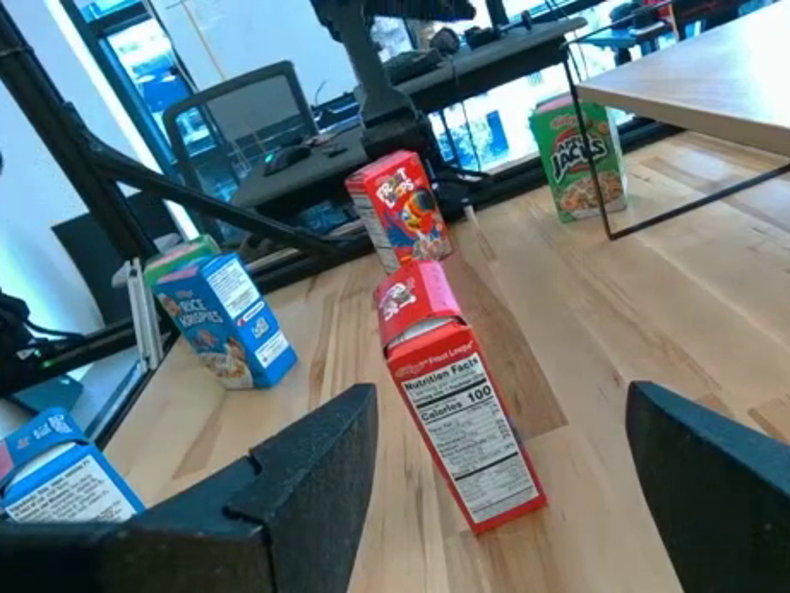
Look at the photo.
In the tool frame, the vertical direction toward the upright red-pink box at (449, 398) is down.
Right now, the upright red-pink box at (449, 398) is 139 millimeters from the gripper tips.
